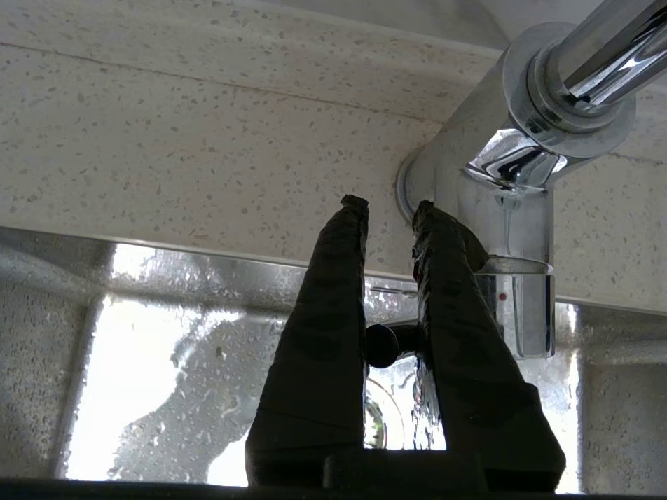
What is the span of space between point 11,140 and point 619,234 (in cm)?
31.9

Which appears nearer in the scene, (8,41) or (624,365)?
(8,41)

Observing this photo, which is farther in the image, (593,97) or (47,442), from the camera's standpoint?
(47,442)

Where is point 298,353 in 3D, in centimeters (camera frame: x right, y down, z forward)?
(-0.6, 1.9, 8.5)

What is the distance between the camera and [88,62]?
0.747 feet

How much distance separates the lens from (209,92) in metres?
0.23

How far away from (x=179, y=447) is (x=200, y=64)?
280 mm

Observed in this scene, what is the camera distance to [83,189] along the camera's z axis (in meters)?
0.22

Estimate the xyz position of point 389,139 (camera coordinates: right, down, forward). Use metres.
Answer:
(0.030, -0.057, 0.237)

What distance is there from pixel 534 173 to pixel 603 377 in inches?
12.41

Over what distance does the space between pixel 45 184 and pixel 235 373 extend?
21.3 cm

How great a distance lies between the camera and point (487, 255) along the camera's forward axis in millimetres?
163

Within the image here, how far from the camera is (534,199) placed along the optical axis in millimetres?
169

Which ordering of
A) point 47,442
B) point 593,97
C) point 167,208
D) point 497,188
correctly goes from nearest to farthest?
point 593,97 → point 497,188 → point 167,208 → point 47,442

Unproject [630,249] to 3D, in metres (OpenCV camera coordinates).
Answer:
(0.167, 0.000, 0.251)

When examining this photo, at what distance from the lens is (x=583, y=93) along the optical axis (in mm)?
129

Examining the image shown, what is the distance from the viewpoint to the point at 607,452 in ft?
1.25

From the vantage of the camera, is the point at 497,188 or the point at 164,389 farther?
the point at 164,389

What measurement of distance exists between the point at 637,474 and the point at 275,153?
1.256 ft

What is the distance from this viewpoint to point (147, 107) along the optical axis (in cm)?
22.7

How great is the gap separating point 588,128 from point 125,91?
0.677 feet

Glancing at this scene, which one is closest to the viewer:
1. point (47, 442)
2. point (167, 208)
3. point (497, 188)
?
point (497, 188)

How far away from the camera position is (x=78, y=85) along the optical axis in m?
0.23
